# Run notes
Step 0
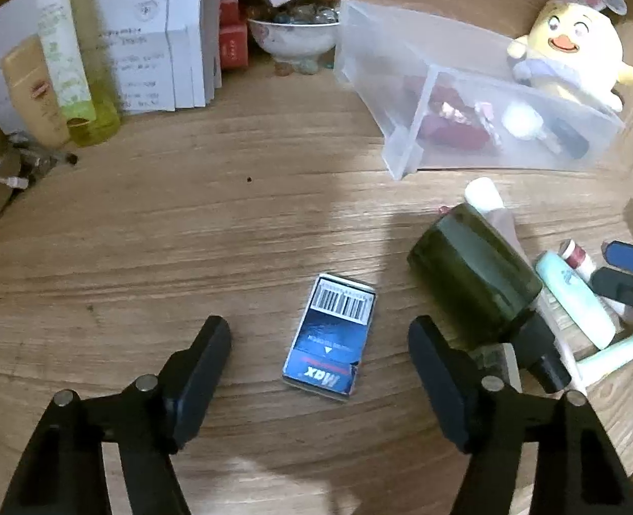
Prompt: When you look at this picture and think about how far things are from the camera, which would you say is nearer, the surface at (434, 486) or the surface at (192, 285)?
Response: The surface at (434, 486)

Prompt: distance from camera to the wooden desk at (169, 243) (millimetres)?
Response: Around 149mm

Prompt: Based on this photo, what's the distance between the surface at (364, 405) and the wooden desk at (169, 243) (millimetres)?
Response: Around 121mm

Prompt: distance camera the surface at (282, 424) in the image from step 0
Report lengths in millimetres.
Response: Around 108mm

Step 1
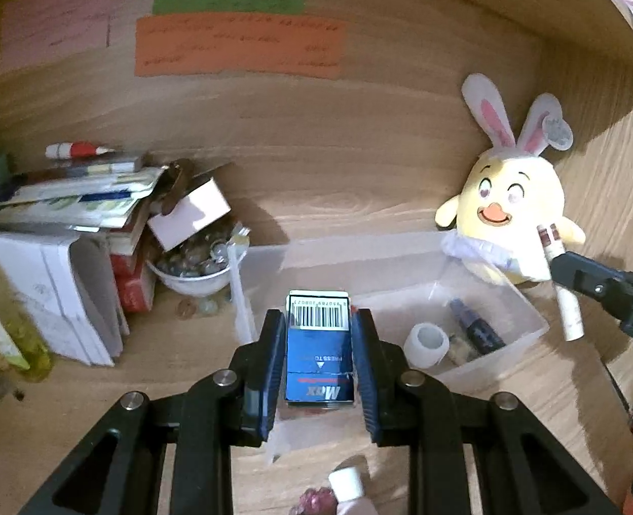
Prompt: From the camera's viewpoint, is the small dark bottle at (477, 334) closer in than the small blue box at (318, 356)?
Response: No

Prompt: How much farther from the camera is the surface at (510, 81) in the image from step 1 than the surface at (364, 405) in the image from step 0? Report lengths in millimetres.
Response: 215mm

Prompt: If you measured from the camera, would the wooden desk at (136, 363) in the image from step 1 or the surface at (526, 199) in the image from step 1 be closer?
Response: The wooden desk at (136, 363) in the image from step 1

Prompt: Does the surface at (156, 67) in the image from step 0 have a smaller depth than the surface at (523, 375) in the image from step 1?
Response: Yes

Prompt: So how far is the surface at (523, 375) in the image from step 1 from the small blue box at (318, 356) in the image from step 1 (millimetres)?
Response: Around 285mm

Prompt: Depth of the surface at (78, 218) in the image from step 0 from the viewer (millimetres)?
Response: Around 152mm

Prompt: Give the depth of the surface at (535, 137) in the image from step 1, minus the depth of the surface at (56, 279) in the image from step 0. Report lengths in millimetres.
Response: 188mm

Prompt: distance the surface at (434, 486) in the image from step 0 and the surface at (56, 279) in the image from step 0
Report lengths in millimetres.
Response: Around 211mm

